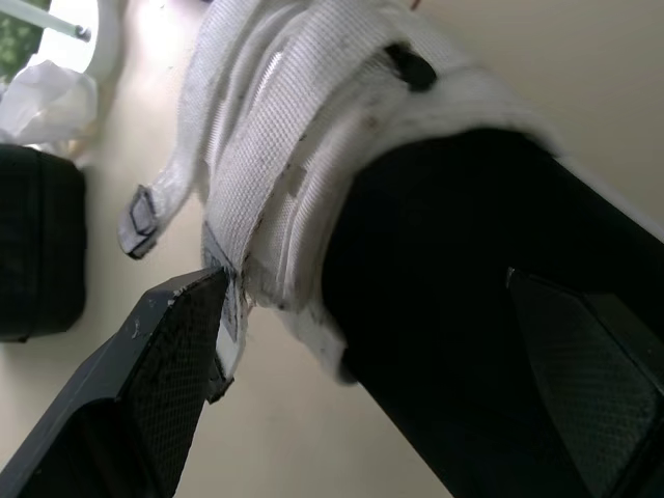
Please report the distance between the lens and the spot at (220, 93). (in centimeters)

About 10.3cm.

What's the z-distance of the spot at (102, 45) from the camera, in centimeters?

About 31.2cm.

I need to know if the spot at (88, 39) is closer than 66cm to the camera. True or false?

True.

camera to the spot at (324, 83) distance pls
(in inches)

About 3.2in.

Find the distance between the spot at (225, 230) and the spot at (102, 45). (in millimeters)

About 304mm.

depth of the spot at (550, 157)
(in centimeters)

About 10.4cm.

